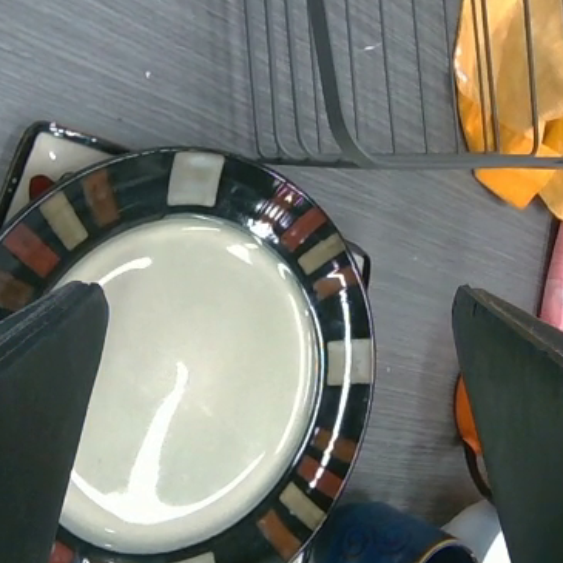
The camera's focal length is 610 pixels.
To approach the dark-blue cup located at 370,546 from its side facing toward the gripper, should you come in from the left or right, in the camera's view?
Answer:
left
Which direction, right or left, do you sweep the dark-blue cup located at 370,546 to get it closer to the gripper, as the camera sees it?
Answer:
left
